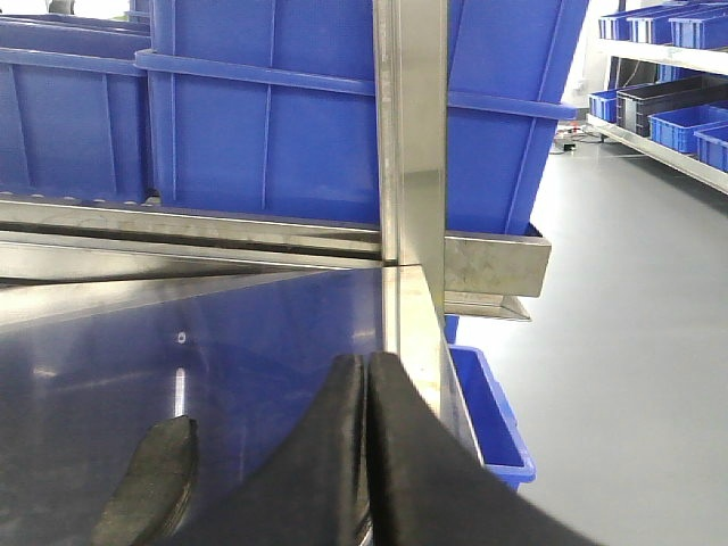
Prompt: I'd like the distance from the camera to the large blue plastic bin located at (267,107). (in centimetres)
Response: 60.9 centimeters

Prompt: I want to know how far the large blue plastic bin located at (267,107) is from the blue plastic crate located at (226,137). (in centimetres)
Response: 5.8 centimeters

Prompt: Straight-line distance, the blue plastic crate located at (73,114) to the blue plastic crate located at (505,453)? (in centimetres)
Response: 81.3 centimeters

